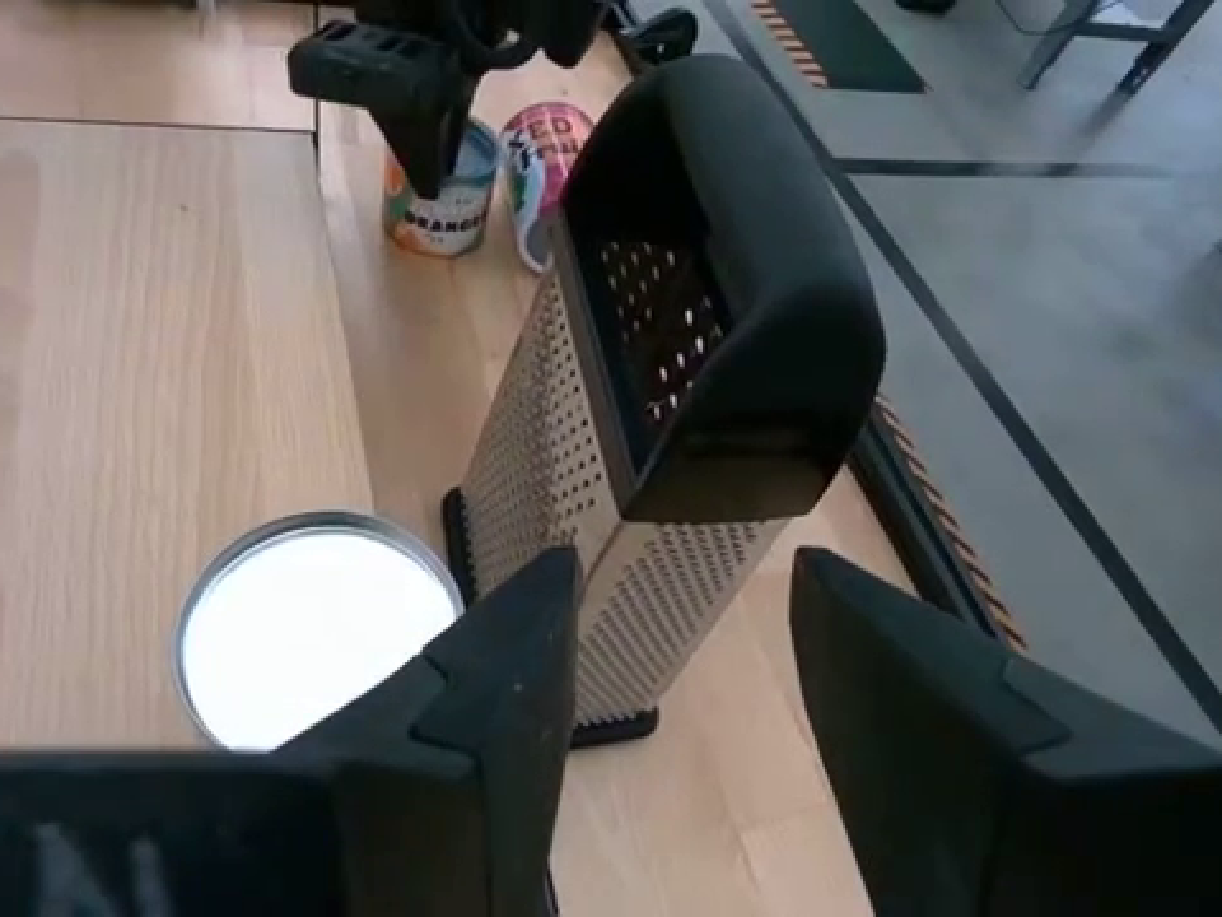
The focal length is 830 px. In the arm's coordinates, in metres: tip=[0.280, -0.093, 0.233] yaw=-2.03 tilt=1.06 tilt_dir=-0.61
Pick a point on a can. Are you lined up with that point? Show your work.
Can: at (543, 136)
Spot straight below the gripper: (482, 902)
Offset right in the image: about -0.006 m, ignoring height (the point only appears right of the landing spot because of the viewpoint)
Offset up in the image: about 0.391 m
Image right, in the arm's axes = (cos(yaw), sin(yaw)) = (cos(-2.03), sin(-2.03)) = (-0.443, -0.896)
Image up, in the arm's axes = (-sin(yaw), cos(yaw)) = (0.896, -0.443)
Move = offset right * image right + offset up * image up = -0.006 * (-0.443, -0.896) + 0.391 * (0.896, -0.443) = (0.353, -0.168) m
Target = tip + move = (0.280, -0.093) + (0.353, -0.168) = (0.633, -0.261) m
Distance to move = sqrt(0.353^2 + (-0.168)^2) = 0.391 m
Lined up (within 0.02 m)? 0.391 >= 0.02, so no
